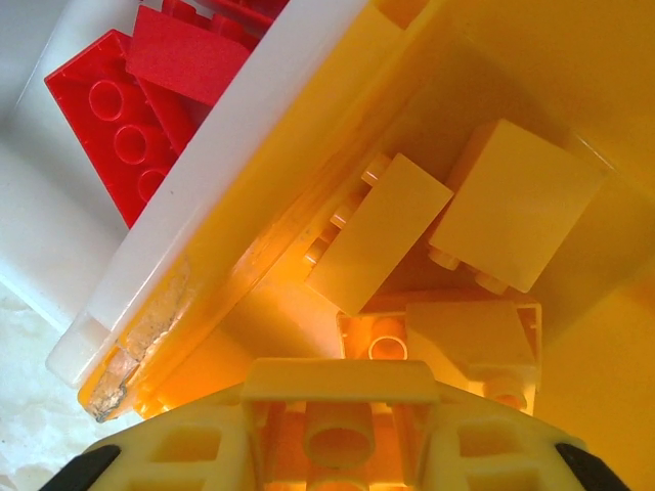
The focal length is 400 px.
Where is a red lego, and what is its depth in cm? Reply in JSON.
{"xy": [133, 128], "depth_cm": 13.2}
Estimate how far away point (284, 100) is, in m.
0.07
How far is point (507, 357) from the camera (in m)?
0.10
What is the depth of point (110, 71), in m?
0.13
